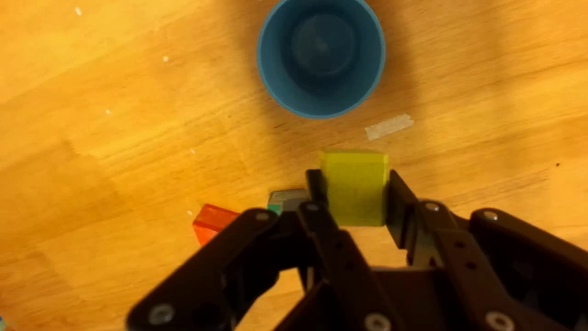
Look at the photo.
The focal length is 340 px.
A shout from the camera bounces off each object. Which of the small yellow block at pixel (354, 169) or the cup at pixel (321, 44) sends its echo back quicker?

The small yellow block

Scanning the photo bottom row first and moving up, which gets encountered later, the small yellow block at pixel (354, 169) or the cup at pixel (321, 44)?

The cup

